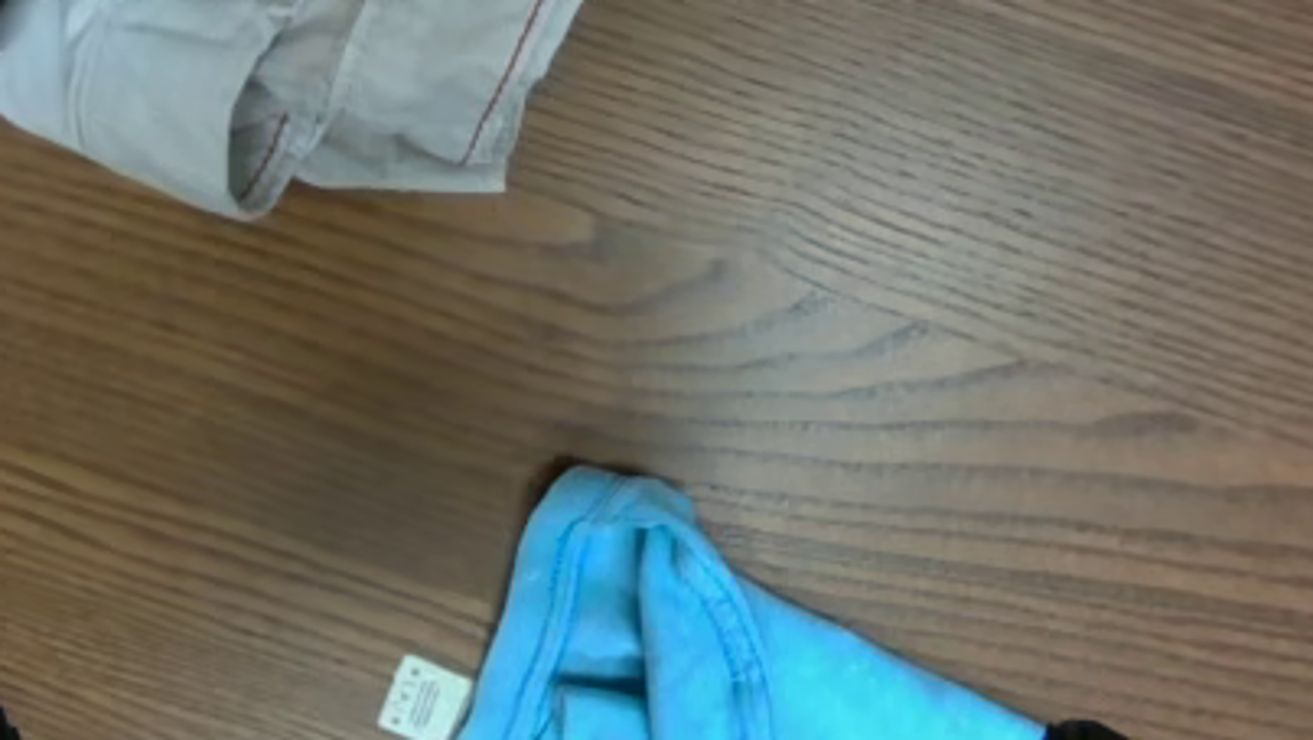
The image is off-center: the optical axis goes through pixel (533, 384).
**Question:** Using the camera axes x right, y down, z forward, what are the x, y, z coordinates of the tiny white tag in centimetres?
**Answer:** (-3.3, 9.9, 33.2)

